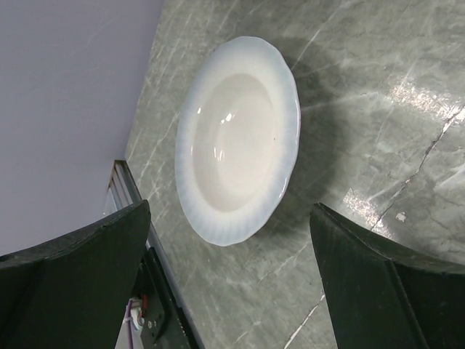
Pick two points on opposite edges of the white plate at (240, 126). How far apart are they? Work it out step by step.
Actual size ~ 17.3 cm
Opposite edges: (226, 245), (248, 37)
Size in the image = sqrt((248 - 226)**2 + (245 - 37)**2) = 209 px
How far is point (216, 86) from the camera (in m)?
0.28
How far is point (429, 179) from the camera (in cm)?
15.7
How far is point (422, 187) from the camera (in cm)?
15.9
